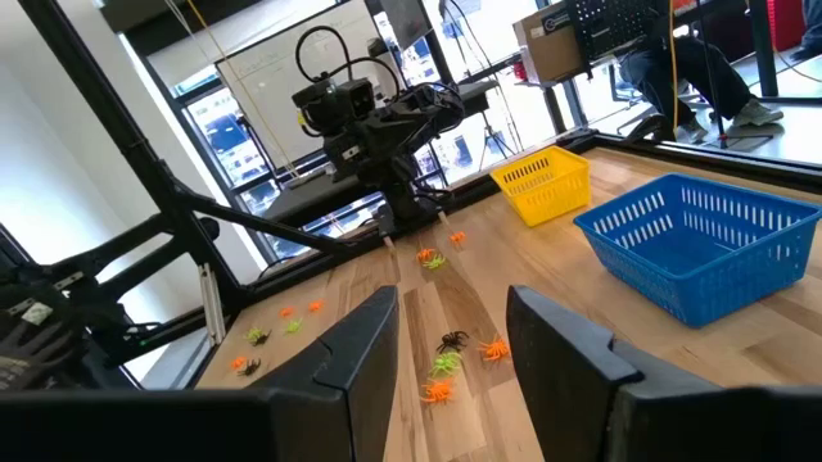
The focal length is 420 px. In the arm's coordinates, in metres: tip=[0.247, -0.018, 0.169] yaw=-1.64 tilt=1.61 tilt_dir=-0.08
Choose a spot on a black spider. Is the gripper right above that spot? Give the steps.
Black spider: pixel (452, 339)
Where the gripper would land: below the picture
Gap right in the picture: about -0.053 m
Gap up in the picture: about 0.268 m
Picture right, in the arm's axes = (cos(yaw), sin(yaw)) = (cos(-1.64), sin(-1.64)) = (-0.069, -0.998)
Picture up, in the arm's axes = (-sin(yaw), cos(yaw)) = (0.998, -0.069)
Move = gap right * picture right + gap up * picture up = -0.053 * (-0.069, -0.998) + 0.268 * (0.998, -0.069) = (0.271, 0.034) m
Target = tip + move = (0.247, -0.018) + (0.271, 0.034) = (0.518, 0.016) m
Length of the move = sqrt(0.271^2 + 0.034^2) = 0.273 m
Lined up (within 0.02 m)? 0.273 >= 0.02, so no
